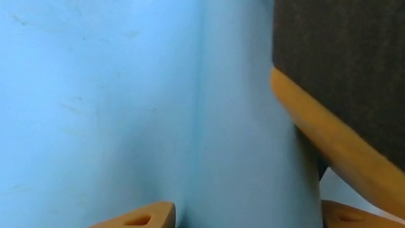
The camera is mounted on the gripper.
Depth aside, aligning with the paper at (x=244, y=173) needs a move of 0.0 inches right and 0.9 inches up.
Relative to the camera, the paper at (x=244, y=173) sits at a depth of 2.9 inches.
